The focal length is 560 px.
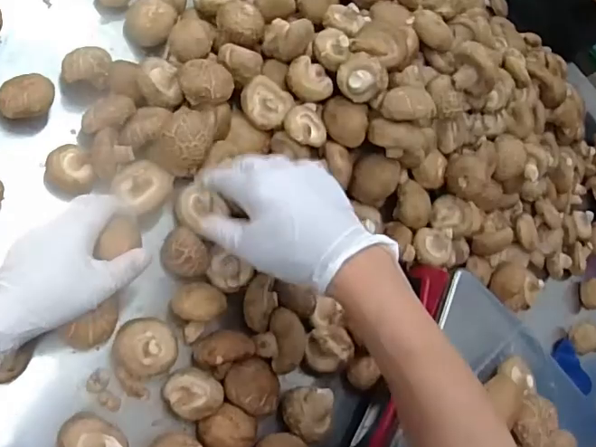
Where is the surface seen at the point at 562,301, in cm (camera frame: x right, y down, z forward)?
(39.0, 9.8, 73.0)

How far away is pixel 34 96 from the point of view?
41.4cm

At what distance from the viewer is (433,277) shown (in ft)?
1.684

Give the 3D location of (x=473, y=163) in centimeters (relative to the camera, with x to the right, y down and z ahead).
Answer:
(18.6, -6.2, 55.5)

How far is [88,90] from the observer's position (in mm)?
470

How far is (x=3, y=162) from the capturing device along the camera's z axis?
1.374ft

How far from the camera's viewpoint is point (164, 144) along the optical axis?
42.9cm

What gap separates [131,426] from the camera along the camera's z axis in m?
0.404

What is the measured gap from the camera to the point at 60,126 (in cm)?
45.2

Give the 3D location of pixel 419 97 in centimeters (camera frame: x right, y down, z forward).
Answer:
(11.4, -11.1, 48.6)

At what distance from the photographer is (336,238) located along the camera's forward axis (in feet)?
1.116

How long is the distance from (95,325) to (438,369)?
24.5 cm

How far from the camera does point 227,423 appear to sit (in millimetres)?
411
